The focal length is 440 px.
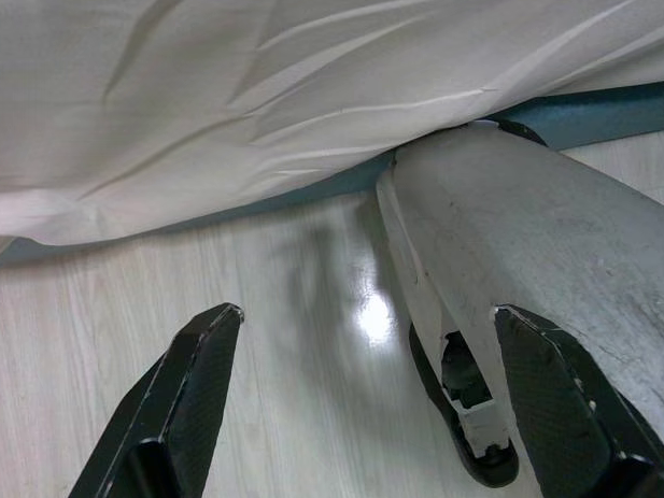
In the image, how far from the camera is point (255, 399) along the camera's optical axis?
53.3 centimetres

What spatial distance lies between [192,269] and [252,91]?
394mm

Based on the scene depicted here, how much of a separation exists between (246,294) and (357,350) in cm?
15.1

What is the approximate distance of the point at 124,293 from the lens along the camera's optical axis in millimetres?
541

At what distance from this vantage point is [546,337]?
0.088 metres

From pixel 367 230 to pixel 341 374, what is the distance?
17.7 centimetres

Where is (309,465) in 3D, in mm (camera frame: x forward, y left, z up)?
(527, 27, -261)

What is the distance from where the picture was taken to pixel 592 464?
0.070 metres

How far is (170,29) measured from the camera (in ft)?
0.448

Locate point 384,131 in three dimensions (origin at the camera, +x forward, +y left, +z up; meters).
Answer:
(0.216, -0.026, 0.058)

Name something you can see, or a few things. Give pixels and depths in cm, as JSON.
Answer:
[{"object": "pale wood floor", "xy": [180, 288], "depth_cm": 53.9}]

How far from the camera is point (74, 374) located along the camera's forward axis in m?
0.539

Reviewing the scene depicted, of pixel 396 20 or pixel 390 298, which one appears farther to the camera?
pixel 390 298

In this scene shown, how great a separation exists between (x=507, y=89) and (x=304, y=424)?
0.451 m

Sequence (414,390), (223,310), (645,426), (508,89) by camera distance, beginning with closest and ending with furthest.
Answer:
(645,426) < (223,310) < (508,89) < (414,390)

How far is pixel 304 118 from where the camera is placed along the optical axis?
21.0 centimetres

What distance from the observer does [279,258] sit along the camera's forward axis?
21.24 inches

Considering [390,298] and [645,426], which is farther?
[390,298]
